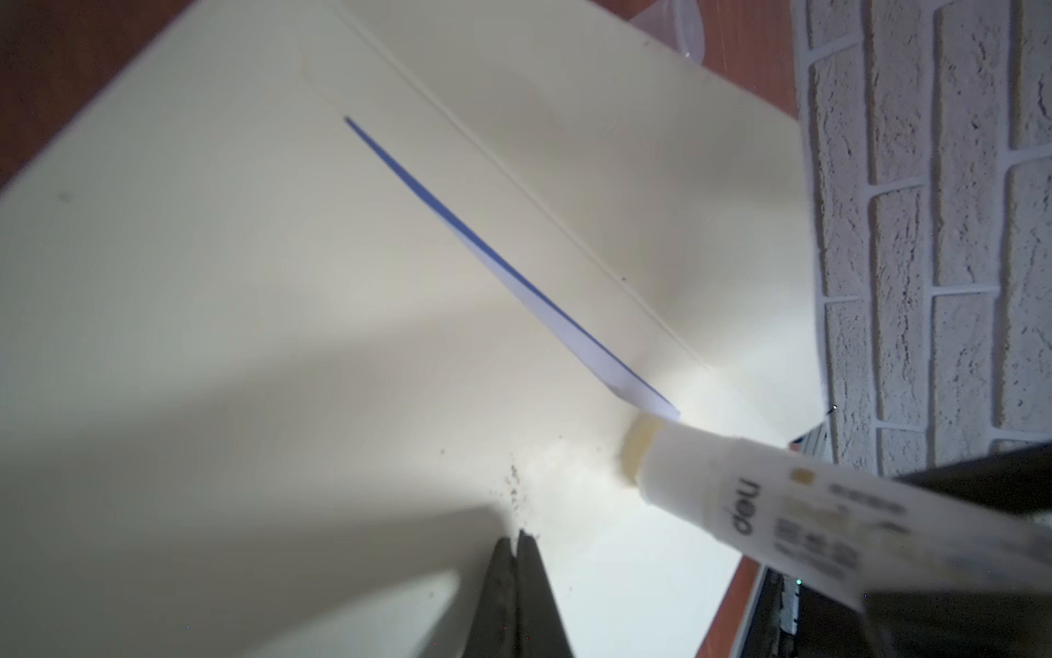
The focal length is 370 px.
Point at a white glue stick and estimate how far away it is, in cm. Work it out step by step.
Location: (849, 531)
Edge pixels: (817, 590), (851, 470)
Size in the image = √((851 - 817)² + (590 - 470)²) = 125 px
True size ≈ 2.4 cm
Distance = focal length × true size / size in the image = 370 × 2.4 / 125 = 7.1 cm
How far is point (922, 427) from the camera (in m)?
0.452
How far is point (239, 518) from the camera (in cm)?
6.1
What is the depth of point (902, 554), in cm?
6.4
